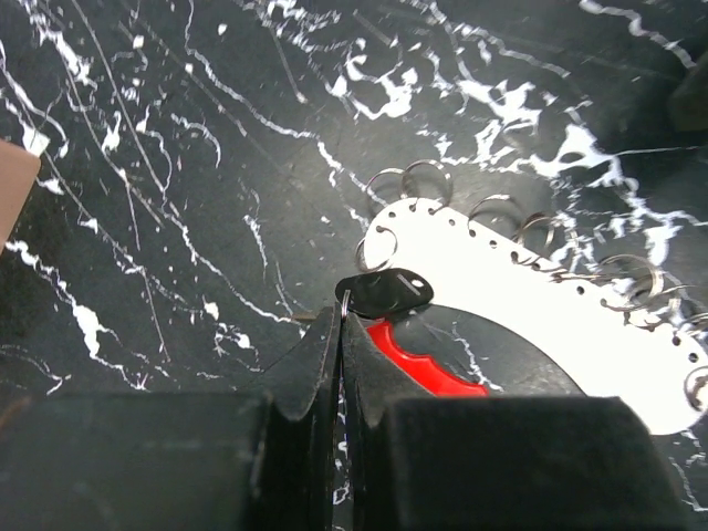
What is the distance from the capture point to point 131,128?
22.8 centimetres

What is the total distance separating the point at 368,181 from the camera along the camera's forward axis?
0.626 ft

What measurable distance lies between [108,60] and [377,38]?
148 mm

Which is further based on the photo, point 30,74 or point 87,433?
point 30,74

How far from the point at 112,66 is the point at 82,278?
0.381ft

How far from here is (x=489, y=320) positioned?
7.32 inches

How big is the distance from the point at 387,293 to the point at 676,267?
0.12 meters

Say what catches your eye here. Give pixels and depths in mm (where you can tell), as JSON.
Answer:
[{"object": "keys", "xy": [385, 292], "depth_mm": 188}, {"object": "red crescent", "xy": [426, 360], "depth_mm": 186}, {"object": "keyring", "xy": [433, 291]}]

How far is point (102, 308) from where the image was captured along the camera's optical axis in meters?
0.22

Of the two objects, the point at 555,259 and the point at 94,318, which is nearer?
the point at 555,259

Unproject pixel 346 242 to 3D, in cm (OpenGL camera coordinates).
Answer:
(0.0, 1.2, -20.1)

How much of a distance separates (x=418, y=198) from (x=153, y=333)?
144 millimetres

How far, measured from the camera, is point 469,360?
18.6 cm

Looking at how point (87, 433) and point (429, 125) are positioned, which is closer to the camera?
point (87, 433)

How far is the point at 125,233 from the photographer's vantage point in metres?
0.22

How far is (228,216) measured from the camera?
21.3cm

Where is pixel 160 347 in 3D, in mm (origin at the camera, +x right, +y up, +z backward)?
(-90, -39, -211)

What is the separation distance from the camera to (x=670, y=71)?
0.607 feet
